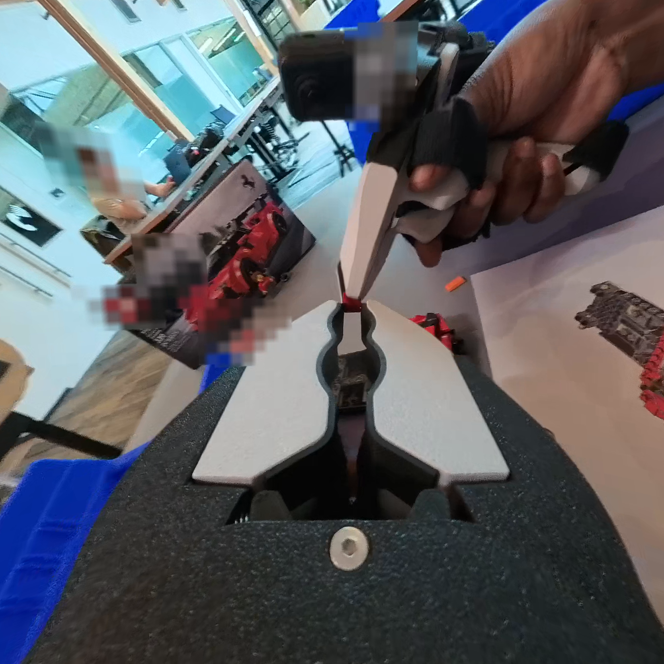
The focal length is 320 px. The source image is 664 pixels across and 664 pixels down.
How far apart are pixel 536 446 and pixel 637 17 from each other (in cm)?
18.4

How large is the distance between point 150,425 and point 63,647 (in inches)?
18.40

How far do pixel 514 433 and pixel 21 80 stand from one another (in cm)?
608.6

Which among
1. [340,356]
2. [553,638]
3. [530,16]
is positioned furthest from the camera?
[340,356]

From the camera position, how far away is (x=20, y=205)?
4150 millimetres

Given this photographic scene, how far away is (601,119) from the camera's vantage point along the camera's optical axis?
14.5cm

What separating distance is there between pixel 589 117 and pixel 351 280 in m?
0.141

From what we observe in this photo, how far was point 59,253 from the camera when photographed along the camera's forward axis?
14.118 feet

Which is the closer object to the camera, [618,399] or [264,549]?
[264,549]

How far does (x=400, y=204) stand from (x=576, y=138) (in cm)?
10.0

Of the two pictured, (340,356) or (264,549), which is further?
(340,356)

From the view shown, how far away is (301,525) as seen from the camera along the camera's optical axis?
0.177ft

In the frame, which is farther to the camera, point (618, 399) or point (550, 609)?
point (618, 399)

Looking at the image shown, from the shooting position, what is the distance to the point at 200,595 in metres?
0.047

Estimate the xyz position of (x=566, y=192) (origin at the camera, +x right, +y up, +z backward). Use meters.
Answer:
(0.126, 0.074, -0.161)

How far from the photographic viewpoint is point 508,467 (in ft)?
0.208

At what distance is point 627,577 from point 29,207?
5842mm

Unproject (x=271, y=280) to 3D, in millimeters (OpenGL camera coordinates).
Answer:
(-80, 72, -449)

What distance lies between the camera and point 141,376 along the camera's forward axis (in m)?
2.816

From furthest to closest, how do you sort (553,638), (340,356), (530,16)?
(340,356) > (530,16) > (553,638)

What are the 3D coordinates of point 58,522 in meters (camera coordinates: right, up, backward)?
(-0.214, -0.150, -0.272)

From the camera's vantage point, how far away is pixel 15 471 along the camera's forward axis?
3.337 meters

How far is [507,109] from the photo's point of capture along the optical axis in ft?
0.453
